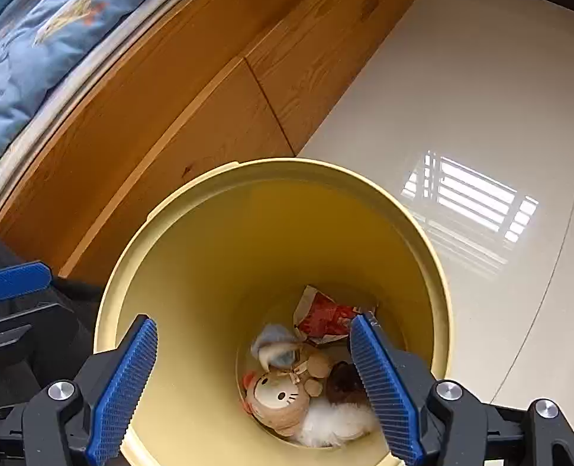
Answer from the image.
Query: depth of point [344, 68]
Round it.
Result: 0.64 metres.
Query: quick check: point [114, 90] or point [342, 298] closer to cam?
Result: Point [114, 90].
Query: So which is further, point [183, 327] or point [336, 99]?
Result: Point [336, 99].
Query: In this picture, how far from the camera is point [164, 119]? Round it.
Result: 0.41 metres.
